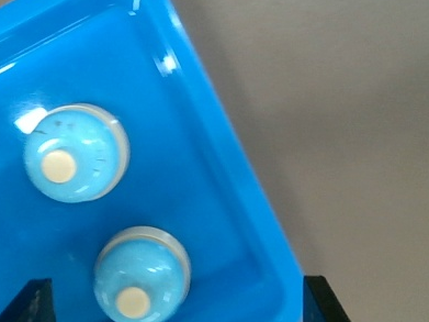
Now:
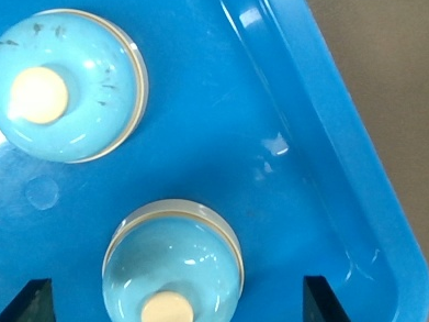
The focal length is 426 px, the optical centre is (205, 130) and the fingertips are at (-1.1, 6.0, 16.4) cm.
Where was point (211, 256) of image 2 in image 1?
[165, 266]
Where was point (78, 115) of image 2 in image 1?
[81, 177]
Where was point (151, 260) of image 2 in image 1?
[126, 267]
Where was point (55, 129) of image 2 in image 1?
[67, 185]
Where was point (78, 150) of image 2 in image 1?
[81, 196]
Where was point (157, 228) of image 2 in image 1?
[131, 246]
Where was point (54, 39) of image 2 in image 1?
[67, 131]
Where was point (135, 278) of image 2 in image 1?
[115, 278]
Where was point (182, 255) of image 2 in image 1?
[146, 265]
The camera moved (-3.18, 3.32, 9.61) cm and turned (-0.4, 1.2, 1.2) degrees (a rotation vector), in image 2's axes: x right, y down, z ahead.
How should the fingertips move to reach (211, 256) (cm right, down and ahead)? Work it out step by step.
In image 1: (165, 266)
Lens distortion: small
With the camera's turn undone = (165, 266) rotated by (0.4, -1.2, -1.2) degrees = (159, 264)
Parallax in x = 159 − 211 = -52 px
Pixels from centre = 159 − 205 = -46 px
Depth = (focal length × move right − pixels from centre × move ahead) / parallax = (426 × (-3.18) − (-46) × 9.61) / (-52) = (-1354.68 − (-442.06)) / (-52) = -912.62 / (-52) = 17.6 cm
Right of the camera = (x − centre x) × depth / focal length = (211 − 205) × 17.6 / 426 = 0.2 cm
Down from the camera = (y − centre y) × depth / focal length = (256 − 130) × 17.6 / 426 = 5.2 cm
Offset = (right, down, depth) − fingertips = (0.2, 5.2, 17.6) − (-1.1, 6.0, 16.4) = (1.3, -0.8, 1.2) cm
Between the fingers? maybe
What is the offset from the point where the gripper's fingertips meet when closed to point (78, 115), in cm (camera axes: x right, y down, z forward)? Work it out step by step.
In image 1: (81, 177)
Lens distortion: small
With the camera's turn undone = (81, 177) rotated by (0.4, -1.2, -1.2) degrees = (72, 177)
Parallax in y = 177 − 115 = 62 px
Pixels from centre = 177 − 130 = 47 px
Depth = (focal length × move down − pixels from centre × move ahead) / parallax = (426 × 3.32 − 47 × 9.61) / 62 = (1414.32 − 451.67) / 62 = 962.65 / 62 = 15.5 cm
Right of the camera = (x − centre x) × depth / focal length = (78 − 205) × 15.5 / 426 = -4.6 cm
Down from the camera = (y − centre y) × depth / focal length = (115 − 130) × 15.5 / 426 = -0.5 cm
Offset = (right, down, depth) − fingertips = (-4.6, -0.5, 15.5) − (-1.1, 6.0, 16.4) = (-3.5, -6.5, -0.9) cm
Between the fingers? no
